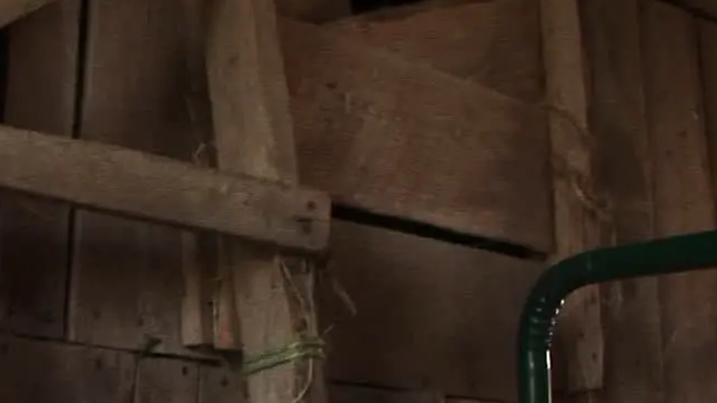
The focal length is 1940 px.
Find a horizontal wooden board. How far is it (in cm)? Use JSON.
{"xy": [120, 181], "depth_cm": 225.4}
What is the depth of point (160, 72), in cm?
262.7
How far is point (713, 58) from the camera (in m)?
3.576
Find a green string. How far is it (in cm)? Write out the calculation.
Pixel: (284, 355)
Endpoints: (242, 368), (324, 344)
Span in pixels = √((324 − 242)² + (368 − 344)²) = 85 px
Real span ≈ 10.6 cm
Distance = focal length × real span ÷ span in pixels = 1940 × 10.6 ÷ 85 = 241.9 cm
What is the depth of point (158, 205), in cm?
228.4
